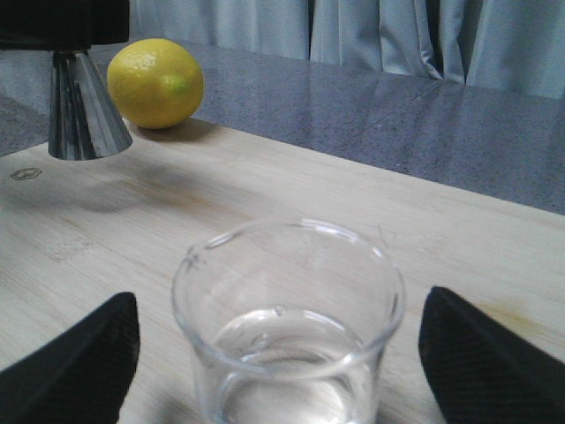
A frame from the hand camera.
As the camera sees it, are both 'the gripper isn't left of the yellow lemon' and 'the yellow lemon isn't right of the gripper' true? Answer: yes
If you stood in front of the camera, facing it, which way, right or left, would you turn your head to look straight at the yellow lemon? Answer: right
